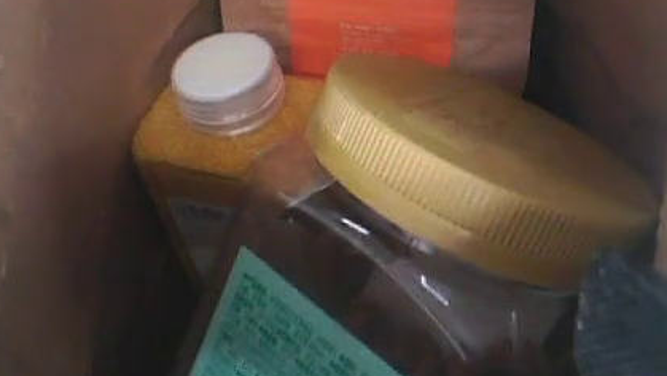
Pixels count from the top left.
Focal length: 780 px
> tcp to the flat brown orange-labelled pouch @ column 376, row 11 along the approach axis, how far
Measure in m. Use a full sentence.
Projected onto the approach axis, the distance from the fingertips to the flat brown orange-labelled pouch @ column 376, row 11 comes to 0.203 m.
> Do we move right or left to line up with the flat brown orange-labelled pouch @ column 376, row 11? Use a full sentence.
The side of the gripper that the flat brown orange-labelled pouch @ column 376, row 11 is on is the right.
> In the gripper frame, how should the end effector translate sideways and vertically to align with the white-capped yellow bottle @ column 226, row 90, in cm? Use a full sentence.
Aligning the claw with the white-capped yellow bottle @ column 226, row 90 in the gripper's own frame takes 1.8 cm left and 3.1 cm down.
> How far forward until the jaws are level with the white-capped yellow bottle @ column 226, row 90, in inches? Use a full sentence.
The axial distance from the jaws to the white-capped yellow bottle @ column 226, row 90 is 7.1 in.
